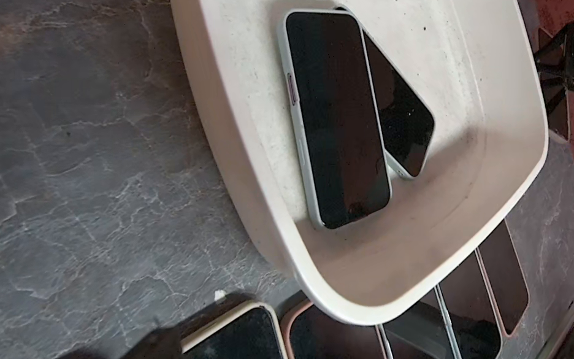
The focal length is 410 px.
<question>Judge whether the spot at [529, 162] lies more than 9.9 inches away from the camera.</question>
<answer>Yes</answer>
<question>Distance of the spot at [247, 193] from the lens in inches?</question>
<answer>8.7 inches</answer>
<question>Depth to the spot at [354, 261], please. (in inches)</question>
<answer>11.4 inches</answer>
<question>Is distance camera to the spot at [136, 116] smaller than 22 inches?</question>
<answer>Yes</answer>
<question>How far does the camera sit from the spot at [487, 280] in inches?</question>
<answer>16.1 inches</answer>
